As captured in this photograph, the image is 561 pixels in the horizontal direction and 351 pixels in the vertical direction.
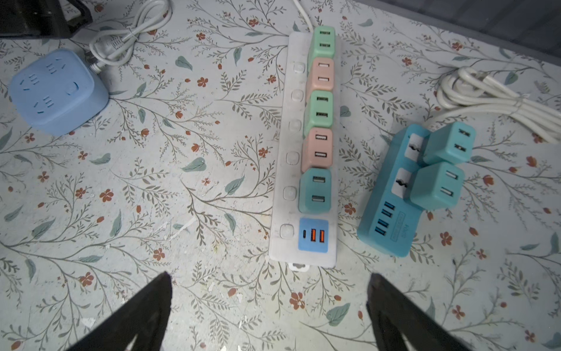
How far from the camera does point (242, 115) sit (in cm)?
29.2

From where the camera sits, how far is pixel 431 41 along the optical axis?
1.117 feet

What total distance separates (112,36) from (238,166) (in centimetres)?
29.8

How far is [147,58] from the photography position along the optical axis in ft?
0.99

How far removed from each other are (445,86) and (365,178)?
17.7 centimetres

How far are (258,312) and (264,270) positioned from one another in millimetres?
44

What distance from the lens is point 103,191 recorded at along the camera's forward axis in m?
0.26

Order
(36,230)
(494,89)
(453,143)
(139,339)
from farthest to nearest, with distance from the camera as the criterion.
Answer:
(494,89), (36,230), (453,143), (139,339)

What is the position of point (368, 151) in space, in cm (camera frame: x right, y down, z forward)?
(12.6, -3.4, 29.3)

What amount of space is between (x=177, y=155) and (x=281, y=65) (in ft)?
0.67

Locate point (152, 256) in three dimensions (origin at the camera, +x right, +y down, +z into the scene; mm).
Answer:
(-162, 95, 244)

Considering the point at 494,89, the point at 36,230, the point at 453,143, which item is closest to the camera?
the point at 453,143

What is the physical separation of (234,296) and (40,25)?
1.164 ft

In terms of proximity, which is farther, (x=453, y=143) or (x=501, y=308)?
(x=501, y=308)

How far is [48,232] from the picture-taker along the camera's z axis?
0.789 feet

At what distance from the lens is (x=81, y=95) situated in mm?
250

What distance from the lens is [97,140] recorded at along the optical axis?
10.60 inches

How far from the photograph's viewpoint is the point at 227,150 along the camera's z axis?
0.28m

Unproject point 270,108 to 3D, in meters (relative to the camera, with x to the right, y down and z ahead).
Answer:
(-0.016, -0.094, 0.297)

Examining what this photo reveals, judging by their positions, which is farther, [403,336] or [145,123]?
[145,123]

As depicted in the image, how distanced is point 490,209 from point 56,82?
61.3 centimetres

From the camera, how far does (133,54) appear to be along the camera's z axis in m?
0.30

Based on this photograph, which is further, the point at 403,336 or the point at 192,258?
the point at 192,258
